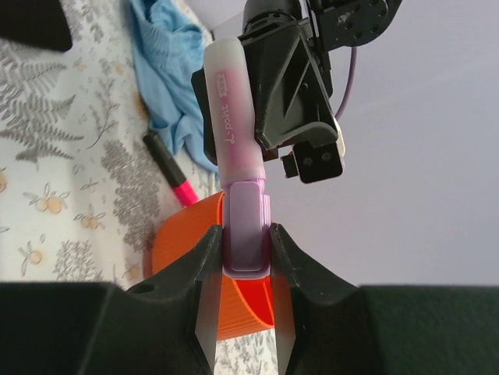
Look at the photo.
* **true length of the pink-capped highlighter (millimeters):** 123
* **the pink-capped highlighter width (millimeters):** 22
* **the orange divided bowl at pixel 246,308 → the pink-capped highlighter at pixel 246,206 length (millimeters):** 146
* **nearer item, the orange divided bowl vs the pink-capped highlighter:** pink-capped highlighter
